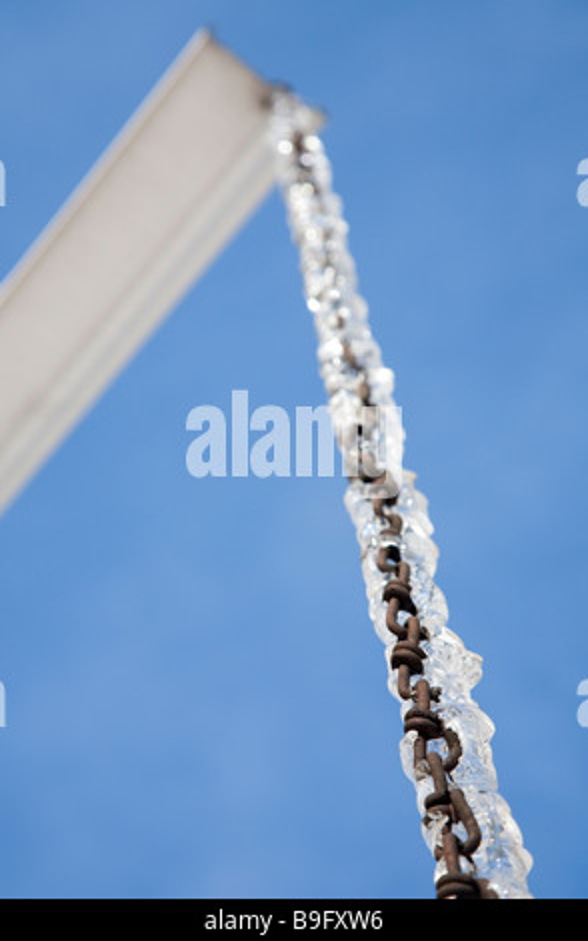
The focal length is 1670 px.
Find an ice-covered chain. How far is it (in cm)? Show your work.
Pixel: (399, 549)
Opposite edges: (279, 93), (495, 897)
Apparent size = √((495 - 279)² + (897 - 93)²) = 833 px
Actual size ≈ 90.0 cm
Distance from the camera = focal length · actual size / apparent size = 1670 · 90.0 / 833 = 180.4 cm
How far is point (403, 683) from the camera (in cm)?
168.4
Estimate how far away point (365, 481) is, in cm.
195.0
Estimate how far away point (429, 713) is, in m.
1.646
